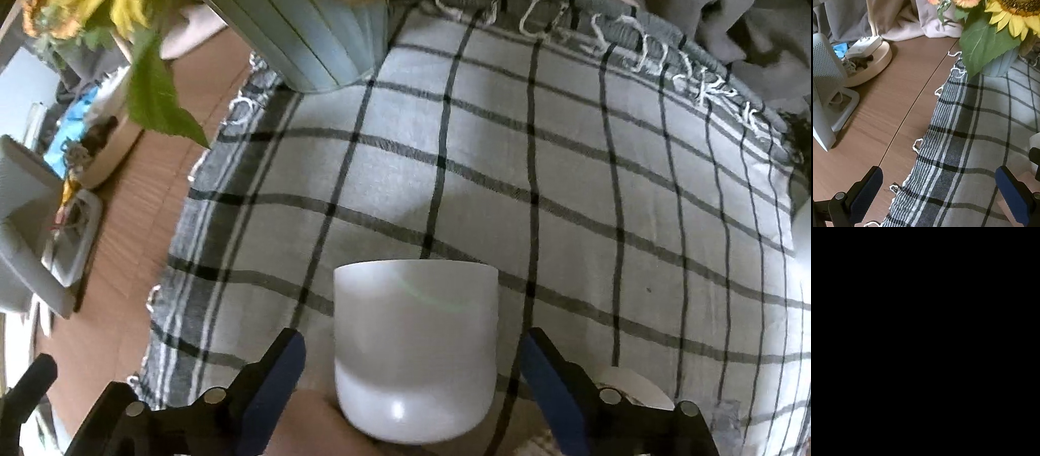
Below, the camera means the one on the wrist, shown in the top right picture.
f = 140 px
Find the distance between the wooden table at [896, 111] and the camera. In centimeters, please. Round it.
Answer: 25 cm.
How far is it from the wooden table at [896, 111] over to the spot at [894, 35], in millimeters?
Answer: 306 mm.
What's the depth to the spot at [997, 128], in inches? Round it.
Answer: 8 in.
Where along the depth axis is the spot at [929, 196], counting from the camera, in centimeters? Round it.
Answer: 16 cm.
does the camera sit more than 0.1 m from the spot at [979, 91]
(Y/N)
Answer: Y.
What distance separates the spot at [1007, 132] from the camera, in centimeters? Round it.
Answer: 19 cm.
